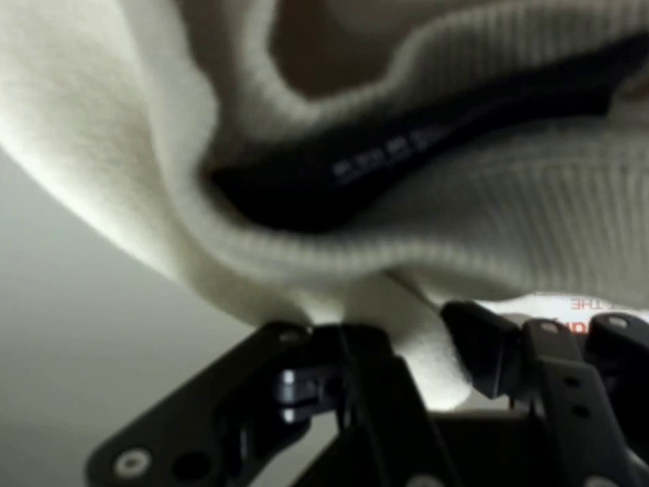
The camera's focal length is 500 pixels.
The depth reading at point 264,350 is 0.113 m.
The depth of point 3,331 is 0.906 m.
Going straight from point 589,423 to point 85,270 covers 0.872 m.
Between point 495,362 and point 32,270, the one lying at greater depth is point 32,270.
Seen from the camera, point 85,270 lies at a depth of 0.829 m.
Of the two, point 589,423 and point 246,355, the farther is point 246,355.
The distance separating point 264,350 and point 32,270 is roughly 0.899 m.
